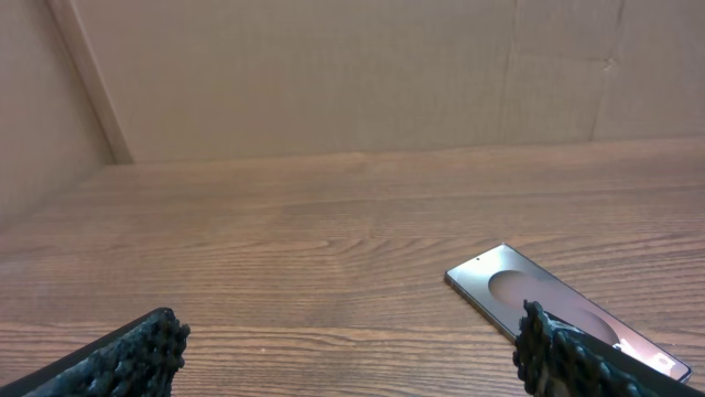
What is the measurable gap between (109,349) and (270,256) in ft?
1.080

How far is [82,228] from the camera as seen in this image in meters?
0.485

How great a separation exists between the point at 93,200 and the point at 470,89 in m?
0.621

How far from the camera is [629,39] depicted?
1.657 ft

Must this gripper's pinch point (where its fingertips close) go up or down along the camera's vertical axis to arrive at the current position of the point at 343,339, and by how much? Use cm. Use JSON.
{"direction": "down", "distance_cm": 8.0}

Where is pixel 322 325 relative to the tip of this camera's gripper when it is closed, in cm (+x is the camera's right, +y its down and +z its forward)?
(-2.6, 7.4, 20.8)

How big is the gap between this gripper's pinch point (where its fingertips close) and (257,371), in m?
0.214

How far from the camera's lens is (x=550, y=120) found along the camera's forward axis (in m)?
0.570

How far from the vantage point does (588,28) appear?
503 mm

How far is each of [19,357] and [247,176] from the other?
344 mm

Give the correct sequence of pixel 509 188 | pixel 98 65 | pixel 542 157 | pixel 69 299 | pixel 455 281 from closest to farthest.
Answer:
pixel 455 281 → pixel 69 299 → pixel 509 188 → pixel 542 157 → pixel 98 65

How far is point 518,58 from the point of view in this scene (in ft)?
1.742

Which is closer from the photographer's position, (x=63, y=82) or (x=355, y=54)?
(x=355, y=54)

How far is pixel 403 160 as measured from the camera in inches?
22.73

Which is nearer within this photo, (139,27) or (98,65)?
(139,27)

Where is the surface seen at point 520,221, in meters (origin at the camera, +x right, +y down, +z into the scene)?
(0.190, 0.025, 0.406)

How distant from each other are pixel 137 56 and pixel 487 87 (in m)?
0.568

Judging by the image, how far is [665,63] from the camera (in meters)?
0.515

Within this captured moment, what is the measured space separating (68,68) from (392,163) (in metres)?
0.591

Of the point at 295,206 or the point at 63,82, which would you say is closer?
the point at 295,206

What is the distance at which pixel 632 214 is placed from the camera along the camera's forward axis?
1.306 ft

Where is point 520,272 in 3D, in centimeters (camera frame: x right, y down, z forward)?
(15.1, 6.6, 32.2)

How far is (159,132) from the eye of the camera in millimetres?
646

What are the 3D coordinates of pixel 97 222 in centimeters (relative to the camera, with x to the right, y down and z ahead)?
(-35.9, 3.2, 49.6)

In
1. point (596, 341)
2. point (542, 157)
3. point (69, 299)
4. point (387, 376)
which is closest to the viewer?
point (596, 341)

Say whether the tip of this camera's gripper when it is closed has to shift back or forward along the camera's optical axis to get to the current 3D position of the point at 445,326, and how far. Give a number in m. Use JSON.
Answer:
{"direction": "forward", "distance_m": 0.195}

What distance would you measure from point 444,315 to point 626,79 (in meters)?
0.490
